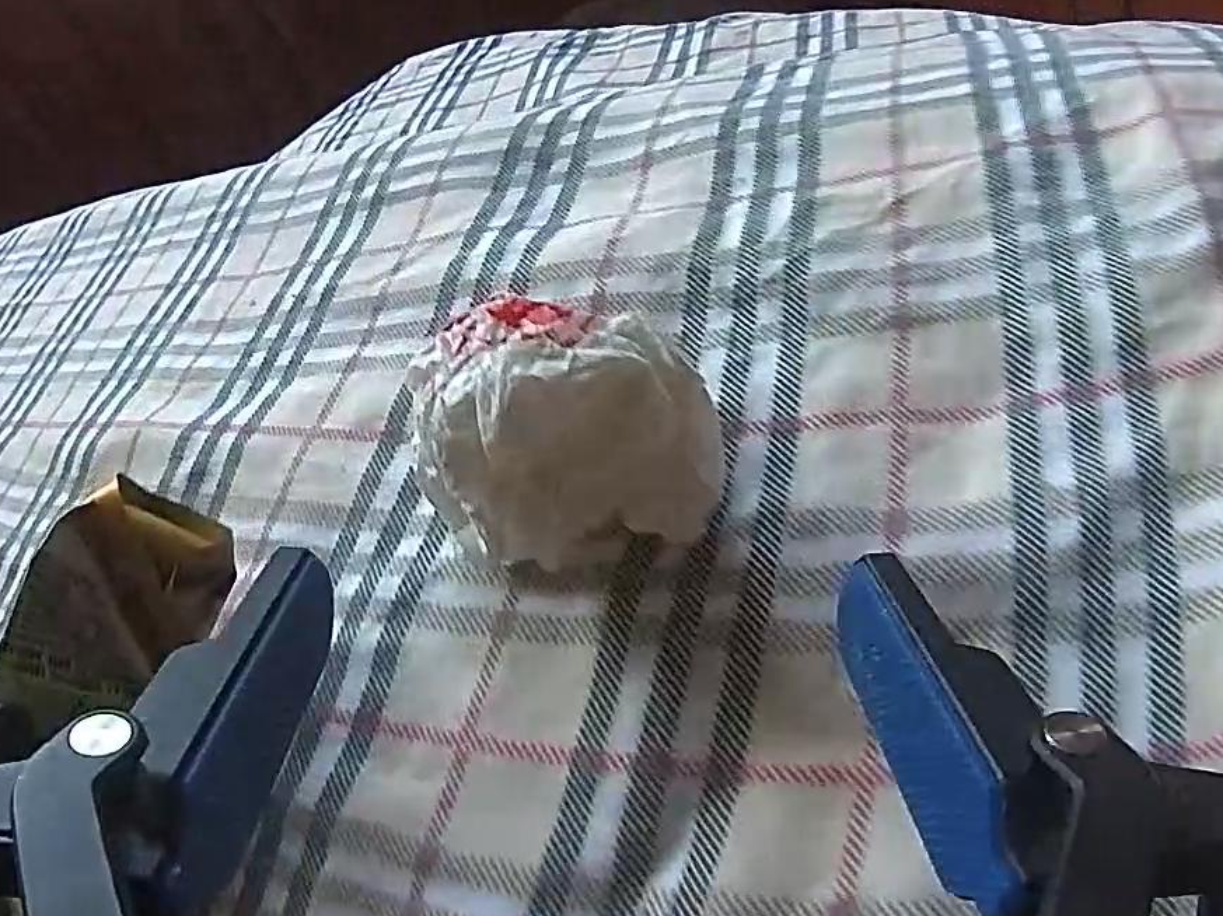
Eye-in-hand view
width of the crumpled white paper ball at x=570, y=418 (cm)? Just the number. Answer: 5.7
Depth to the crumpled white paper ball at x=570, y=418, please. [cm] Just the number. Answer: 15.0
